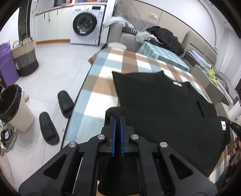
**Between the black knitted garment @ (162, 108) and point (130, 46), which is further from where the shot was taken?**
It would be point (130, 46).

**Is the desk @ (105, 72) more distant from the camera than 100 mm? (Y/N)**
Y

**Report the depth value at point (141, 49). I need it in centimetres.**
Maybe 136.3 cm.

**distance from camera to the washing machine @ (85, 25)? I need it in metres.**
I'd say 1.425 m.

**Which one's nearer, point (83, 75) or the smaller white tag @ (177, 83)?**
The smaller white tag @ (177, 83), by the look of it.

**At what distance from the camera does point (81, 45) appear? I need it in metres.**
Close to 1.684 m.

